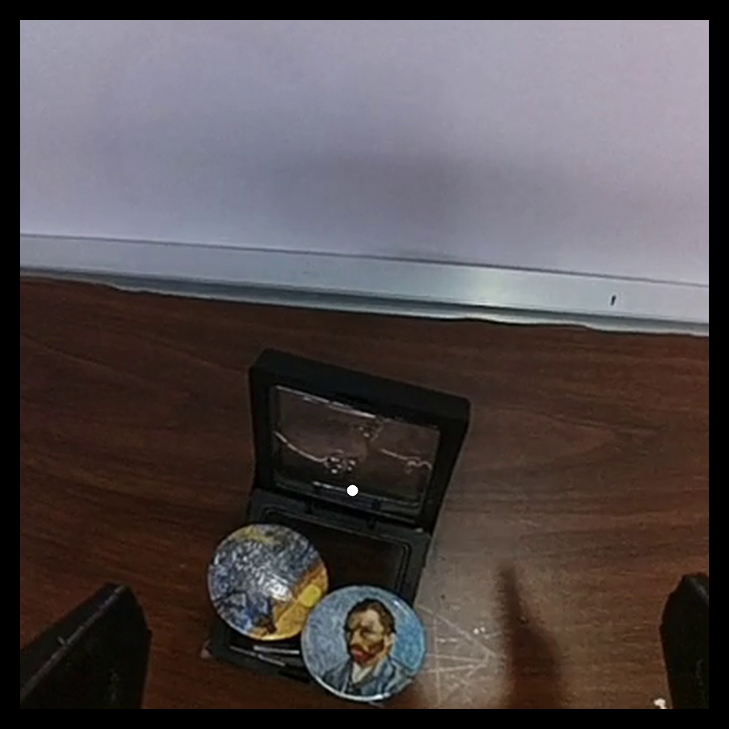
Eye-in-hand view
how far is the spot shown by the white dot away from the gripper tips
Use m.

0.132

